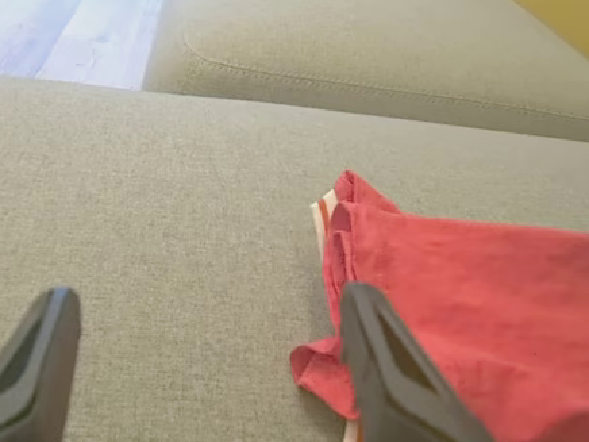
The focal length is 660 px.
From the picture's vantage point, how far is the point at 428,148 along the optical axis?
1.576 ft

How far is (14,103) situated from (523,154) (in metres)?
0.361

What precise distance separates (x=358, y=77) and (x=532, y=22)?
0.406m

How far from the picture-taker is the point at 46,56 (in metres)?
1.456

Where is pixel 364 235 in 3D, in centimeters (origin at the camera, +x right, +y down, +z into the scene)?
(2.8, 0.6, 28.0)

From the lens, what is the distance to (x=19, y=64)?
1.386 metres

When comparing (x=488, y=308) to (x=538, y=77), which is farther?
(x=538, y=77)

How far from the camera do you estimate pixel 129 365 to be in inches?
9.86

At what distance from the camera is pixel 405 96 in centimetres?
70.9

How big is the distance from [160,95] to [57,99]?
0.077 meters

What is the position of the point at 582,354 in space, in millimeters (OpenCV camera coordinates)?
(107, 51, 260)

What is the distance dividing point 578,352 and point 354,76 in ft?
1.597

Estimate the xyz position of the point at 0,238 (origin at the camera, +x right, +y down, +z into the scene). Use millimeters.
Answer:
(-139, 8, 299)

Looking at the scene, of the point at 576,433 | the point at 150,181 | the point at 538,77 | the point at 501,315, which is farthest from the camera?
the point at 538,77

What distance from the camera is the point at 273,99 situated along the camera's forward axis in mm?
691

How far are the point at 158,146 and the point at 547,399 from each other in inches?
10.36

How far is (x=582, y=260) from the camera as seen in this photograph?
0.292 meters

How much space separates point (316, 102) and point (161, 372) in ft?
1.607

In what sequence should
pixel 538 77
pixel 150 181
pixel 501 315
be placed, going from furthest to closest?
pixel 538 77
pixel 150 181
pixel 501 315

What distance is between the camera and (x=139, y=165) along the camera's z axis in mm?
377

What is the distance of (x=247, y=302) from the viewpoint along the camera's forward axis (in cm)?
29.4

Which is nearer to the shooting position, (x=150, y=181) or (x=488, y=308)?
(x=488, y=308)

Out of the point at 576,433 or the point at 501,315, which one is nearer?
the point at 576,433
